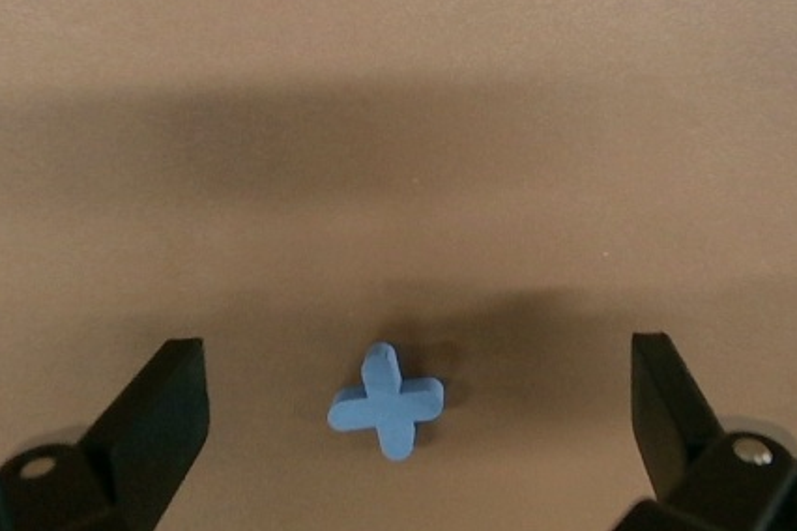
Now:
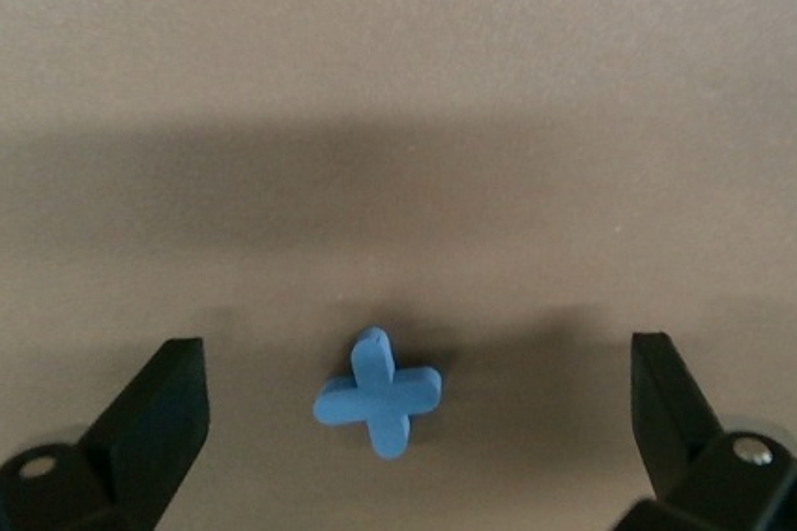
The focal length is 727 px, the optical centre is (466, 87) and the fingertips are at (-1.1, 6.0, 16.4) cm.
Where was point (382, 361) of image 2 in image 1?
[389, 373]
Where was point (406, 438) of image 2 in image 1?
[412, 442]
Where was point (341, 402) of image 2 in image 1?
[352, 411]
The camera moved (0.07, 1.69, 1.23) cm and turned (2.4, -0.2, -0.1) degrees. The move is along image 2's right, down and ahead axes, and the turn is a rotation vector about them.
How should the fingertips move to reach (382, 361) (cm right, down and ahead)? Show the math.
Match in image 1: (389, 373)
Lens distortion: small
Corrected for the turn = (389, 373) rotated by (-2.4, 0.2, 0.1) degrees = (390, 409)
Disparity in y = 409 - 361 = 48 px
Pixels from centre = 409 - 87 = 322 px
Depth = (focal length * move down - pixels from centre * move ahead) / disparity = (727 * 1.69 - 322 * 1.23) / 48 = (1228.63 - 396.06) / 48 = 832.57 / 48 = 17.3 cm
Right of the camera = (x - centre x) * depth / focal length = (382 - 466) * 17.3 / 727 = -2.0 cm
Down from the camera = (y - centre y) * depth / focal length = (361 - 87) * 17.3 / 727 = 6.5 cm
Offset = (right, down, depth) - fingertips = (-2.0, 6.5, 17.3) - (-1.1, 6.0, 16.4) = (-0.9, 0.5, 0.9) cm
Would the fingertips close on that exact spot? maybe
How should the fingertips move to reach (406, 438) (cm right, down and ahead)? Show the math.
Match in image 1: (412, 442)
Lens distortion: small
Corrected for the turn = (412, 442) rotated by (-2.4, 0.2, 0.1) degrees = (413, 480)
Disparity in y = 480 - 438 = 42 px
Pixels from centre = 480 - 87 = 393 px
Depth = (focal length * move down - pixels from centre * move ahead) / disparity = (727 * 1.69 - 393 * 1.23) / 42 = (1228.63 - 483.39) / 42 = 745.24 / 42 = 17.7 cm
Right of the camera = (x - centre x) * depth / focal length = (406 - 466) * 17.7 / 727 = -1.5 cm
Down from the camera = (y - centre y) * depth / focal length = (438 - 87) * 17.7 / 727 = 8.5 cm
Offset = (right, down, depth) - fingertips = (-1.5, 8.5, 17.7) - (-1.1, 6.0, 16.4) = (-0.4, 2.5, 1.3) cm
Would the fingertips close on that exact spot? no
